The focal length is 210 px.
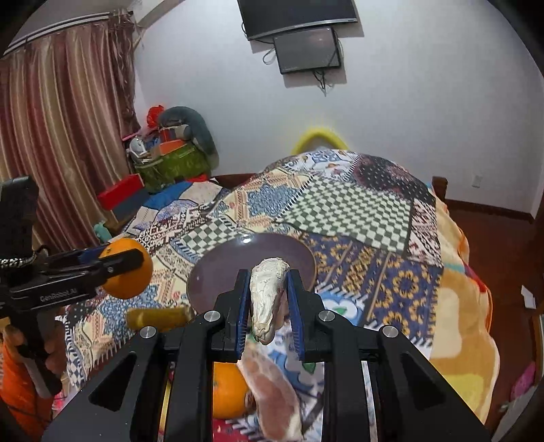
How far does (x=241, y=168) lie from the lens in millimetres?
1717

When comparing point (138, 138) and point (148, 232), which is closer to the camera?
point (148, 232)

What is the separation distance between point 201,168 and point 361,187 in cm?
153.3

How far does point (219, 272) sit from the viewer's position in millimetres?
323

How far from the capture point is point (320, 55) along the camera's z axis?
0.902 m

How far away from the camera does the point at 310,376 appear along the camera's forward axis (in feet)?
0.548

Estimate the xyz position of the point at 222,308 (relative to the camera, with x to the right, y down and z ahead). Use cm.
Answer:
(-1.9, 3.6, 8.6)

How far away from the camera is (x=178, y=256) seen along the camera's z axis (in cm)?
37.0

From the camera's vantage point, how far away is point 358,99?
3.410 feet

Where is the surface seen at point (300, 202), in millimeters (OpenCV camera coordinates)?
(78, -52, 473)

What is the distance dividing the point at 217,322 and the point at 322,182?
1.599 feet

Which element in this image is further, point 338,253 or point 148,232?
point 148,232

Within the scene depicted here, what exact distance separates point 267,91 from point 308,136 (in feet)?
1.405

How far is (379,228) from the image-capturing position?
1.111 ft

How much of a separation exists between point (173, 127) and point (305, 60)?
1.141m

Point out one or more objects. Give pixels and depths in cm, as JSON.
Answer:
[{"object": "empty purple plate", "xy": [221, 275], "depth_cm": 31.7}]

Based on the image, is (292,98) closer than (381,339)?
No

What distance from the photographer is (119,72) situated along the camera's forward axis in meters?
1.227
